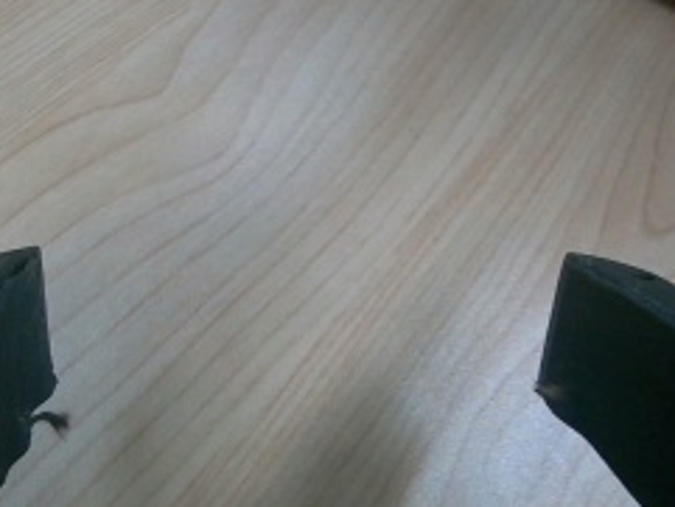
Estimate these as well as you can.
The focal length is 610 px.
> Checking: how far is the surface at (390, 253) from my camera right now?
14.8 cm
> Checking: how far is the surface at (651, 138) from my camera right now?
17.7 cm
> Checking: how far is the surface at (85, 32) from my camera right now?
16.1 cm
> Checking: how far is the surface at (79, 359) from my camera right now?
12.3 cm
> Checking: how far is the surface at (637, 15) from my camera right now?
19.6 cm
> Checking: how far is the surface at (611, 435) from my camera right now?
8.8 cm
